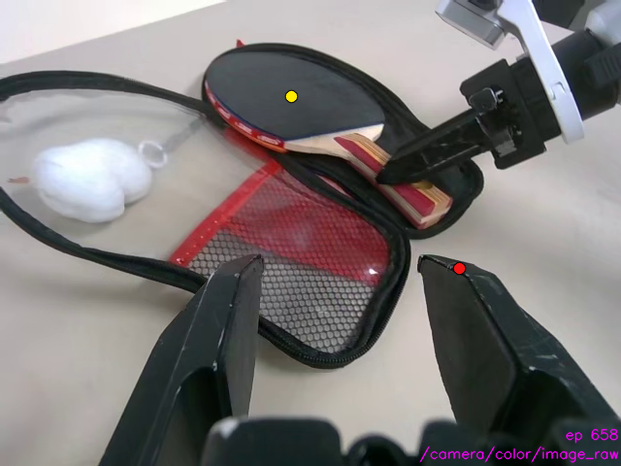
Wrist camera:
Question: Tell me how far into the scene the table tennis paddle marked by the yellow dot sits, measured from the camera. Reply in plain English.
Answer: The table tennis paddle marked by the yellow dot has a depth from the camera of 30.8 centimeters.

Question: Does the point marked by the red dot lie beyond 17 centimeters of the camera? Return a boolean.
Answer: false

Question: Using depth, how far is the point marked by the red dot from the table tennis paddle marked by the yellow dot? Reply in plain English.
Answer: A string stretched from the point marked by the red dot to the table tennis paddle marked by the yellow dot would measure 25.7 centimeters.

